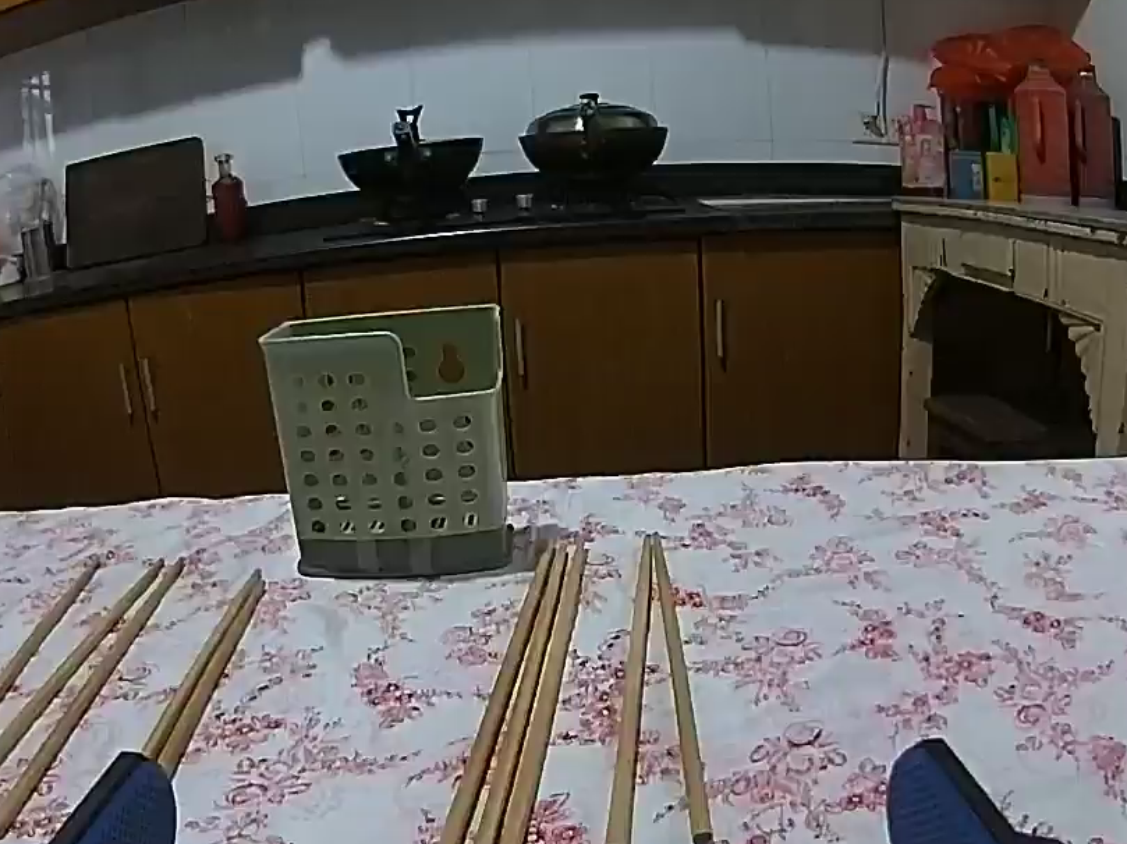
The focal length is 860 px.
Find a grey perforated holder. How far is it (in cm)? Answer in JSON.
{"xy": [383, 404], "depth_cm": 46.0}
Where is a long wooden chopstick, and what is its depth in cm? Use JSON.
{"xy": [4, 681], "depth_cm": 39.7}
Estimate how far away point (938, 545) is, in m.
0.492
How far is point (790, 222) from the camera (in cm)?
152.5
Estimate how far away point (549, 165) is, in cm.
173.0
